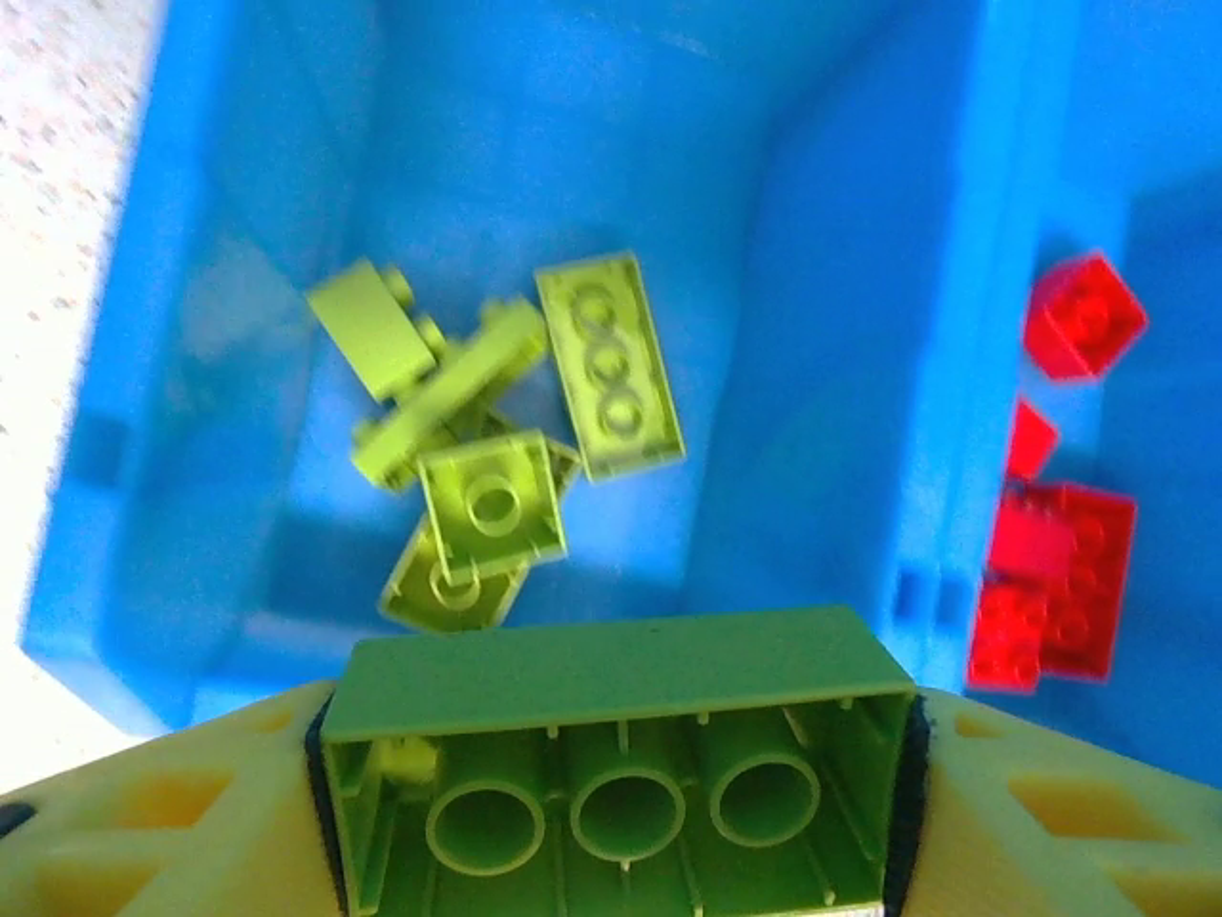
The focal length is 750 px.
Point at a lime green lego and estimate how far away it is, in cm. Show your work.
Position in the image: (673, 765)
Endpoints: (326, 774), (899, 759)
Size in the image = √((899 − 326)² + (774 − 759)²) = 573 px
Real size ≈ 5.9 cm
Distance = focal length × real size / size in the image = 750 × 5.9 / 573 = 7.7 cm
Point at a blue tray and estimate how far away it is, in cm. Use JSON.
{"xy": [842, 186], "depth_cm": 18.8}
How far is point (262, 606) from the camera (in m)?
0.21
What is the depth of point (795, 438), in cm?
18.5
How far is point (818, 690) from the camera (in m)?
0.08
